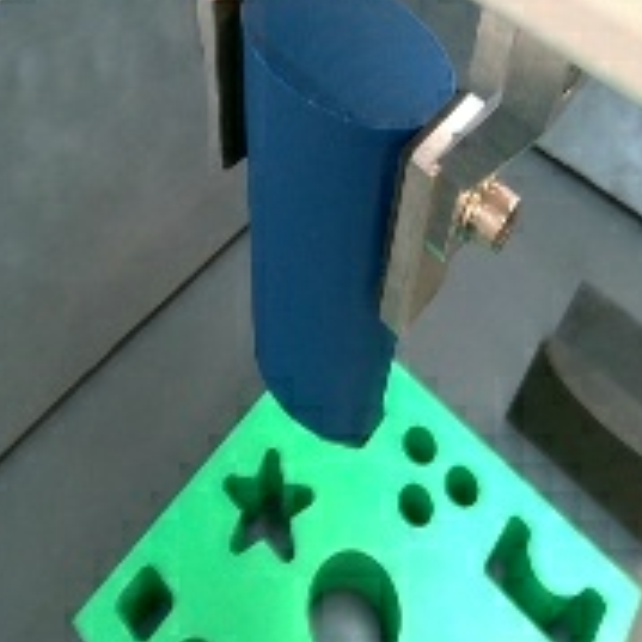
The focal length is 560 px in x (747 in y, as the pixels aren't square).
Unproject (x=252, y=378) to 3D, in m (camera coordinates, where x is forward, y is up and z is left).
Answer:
(0.442, -0.034, 0.054)

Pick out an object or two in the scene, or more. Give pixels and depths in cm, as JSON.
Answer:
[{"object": "green block", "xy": [378, 597], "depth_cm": 35.2}]

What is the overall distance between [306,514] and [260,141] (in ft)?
0.762

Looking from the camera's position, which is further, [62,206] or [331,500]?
[62,206]

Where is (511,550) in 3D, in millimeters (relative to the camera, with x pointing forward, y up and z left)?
(365, -110, -121)

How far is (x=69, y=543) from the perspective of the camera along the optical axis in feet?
1.211

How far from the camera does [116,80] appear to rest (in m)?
0.429

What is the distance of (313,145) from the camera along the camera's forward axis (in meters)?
0.130

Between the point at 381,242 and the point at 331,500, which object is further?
the point at 331,500

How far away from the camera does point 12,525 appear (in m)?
0.372

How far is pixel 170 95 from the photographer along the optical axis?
1.507 ft

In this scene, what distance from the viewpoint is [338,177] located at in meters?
0.133

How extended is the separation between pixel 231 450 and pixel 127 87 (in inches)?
9.28

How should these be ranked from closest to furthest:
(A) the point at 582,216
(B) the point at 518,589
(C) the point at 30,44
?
(B) the point at 518,589 < (C) the point at 30,44 < (A) the point at 582,216

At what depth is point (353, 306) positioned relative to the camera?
6.27 inches

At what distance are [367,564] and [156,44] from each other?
1.114ft

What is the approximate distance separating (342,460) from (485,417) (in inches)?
5.48

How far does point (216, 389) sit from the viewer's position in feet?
1.425
